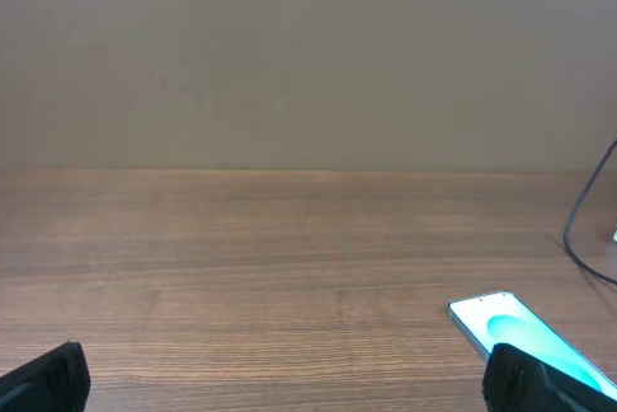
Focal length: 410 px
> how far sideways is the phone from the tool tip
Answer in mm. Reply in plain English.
To be in line with the phone, the fingertips should slide 173 millimeters right.
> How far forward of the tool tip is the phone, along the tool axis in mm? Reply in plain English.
The fingertips would come level with the phone after a forward move of 210 millimeters.
